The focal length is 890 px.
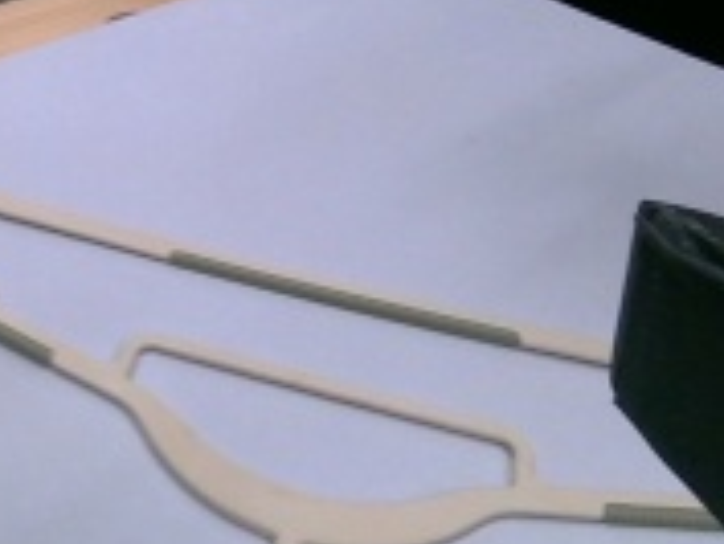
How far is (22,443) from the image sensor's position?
0.294 meters

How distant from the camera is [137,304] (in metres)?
0.356

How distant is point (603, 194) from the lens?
0.483 metres

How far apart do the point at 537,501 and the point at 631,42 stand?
39.7 centimetres

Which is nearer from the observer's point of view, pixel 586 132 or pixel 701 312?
pixel 701 312

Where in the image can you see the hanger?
[378, 529]

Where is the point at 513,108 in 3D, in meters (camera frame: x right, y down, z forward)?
(0.084, -0.095, 0.535)

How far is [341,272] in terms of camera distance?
0.399m

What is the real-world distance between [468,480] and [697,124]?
31.7 centimetres

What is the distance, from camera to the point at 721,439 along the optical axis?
0.090 m

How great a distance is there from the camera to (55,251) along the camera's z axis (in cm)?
36.8

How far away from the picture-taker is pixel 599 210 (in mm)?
472

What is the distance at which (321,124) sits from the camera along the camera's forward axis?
1.592 ft

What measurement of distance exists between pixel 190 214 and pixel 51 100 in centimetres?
11.8

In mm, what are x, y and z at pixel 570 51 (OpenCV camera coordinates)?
(130, -143, 604)

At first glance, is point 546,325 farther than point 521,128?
No

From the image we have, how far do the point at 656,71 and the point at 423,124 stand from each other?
184mm

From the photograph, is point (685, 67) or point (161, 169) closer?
point (161, 169)
